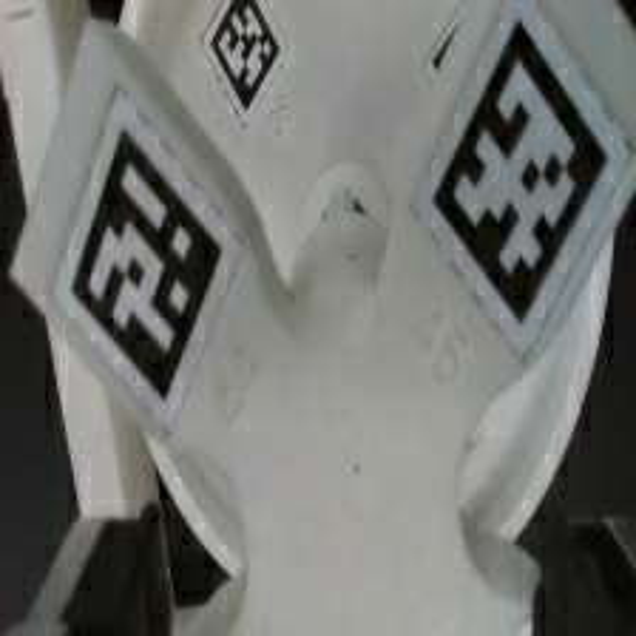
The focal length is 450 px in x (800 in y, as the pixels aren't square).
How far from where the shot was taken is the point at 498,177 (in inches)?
2.83

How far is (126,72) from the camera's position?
2.92 inches

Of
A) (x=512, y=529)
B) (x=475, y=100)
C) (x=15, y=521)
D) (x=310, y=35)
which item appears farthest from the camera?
(x=15, y=521)

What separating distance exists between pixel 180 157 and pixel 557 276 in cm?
6.4

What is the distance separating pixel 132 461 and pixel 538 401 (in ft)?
0.605

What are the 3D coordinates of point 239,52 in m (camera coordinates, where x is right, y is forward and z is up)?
(-0.033, 0.182, 0.059)

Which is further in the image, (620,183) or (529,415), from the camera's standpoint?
(529,415)

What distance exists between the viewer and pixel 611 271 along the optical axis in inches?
7.52

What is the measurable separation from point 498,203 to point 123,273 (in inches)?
2.53

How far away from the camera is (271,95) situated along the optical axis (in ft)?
0.604

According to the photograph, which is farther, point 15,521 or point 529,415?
point 15,521

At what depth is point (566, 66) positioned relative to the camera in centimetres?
6.8

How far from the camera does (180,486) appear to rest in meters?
0.211

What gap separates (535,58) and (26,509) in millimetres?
259

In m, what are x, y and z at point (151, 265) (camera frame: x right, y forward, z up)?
(-0.030, 0.079, 0.005)

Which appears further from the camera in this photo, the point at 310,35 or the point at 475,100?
the point at 310,35

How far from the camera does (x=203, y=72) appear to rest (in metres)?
0.184

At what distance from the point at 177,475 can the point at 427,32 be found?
15.5 cm

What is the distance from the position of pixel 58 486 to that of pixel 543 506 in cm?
23.9

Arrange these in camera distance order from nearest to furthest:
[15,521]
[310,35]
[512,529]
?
[310,35] → [512,529] → [15,521]

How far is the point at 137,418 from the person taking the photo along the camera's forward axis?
0.083m

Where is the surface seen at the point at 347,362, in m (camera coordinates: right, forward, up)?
(0.004, 0.079, -0.005)

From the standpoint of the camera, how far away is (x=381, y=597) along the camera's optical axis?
8.6 cm
